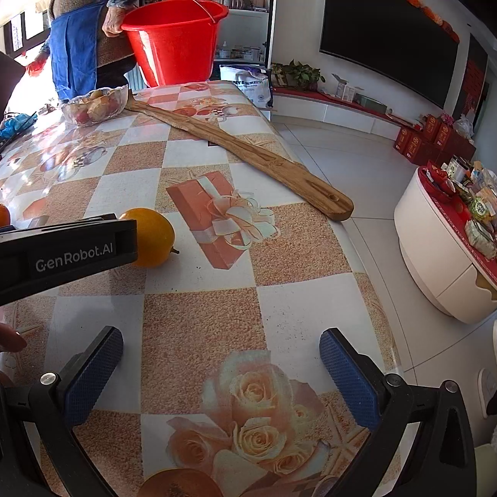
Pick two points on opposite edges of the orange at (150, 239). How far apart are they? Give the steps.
Actual size ~ 3.3 cm
Edges: (141, 208), (158, 265)
Size in pixels = sqrt((158 - 141)**2 + (265 - 208)**2) = 59 px
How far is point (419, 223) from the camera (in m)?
0.70
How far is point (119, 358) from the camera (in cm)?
10.2
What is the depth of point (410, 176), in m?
1.36
